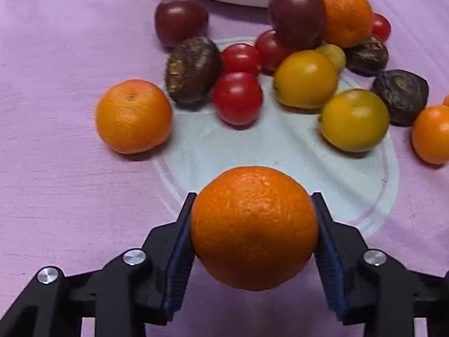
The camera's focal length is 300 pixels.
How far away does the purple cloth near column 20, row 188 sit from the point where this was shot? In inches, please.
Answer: Roughly 5 inches.
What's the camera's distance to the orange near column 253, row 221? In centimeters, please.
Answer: The depth is 9 centimeters.
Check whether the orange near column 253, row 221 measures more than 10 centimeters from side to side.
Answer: no
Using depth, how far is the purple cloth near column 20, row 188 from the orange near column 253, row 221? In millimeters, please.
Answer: I'd say 145 millimeters.
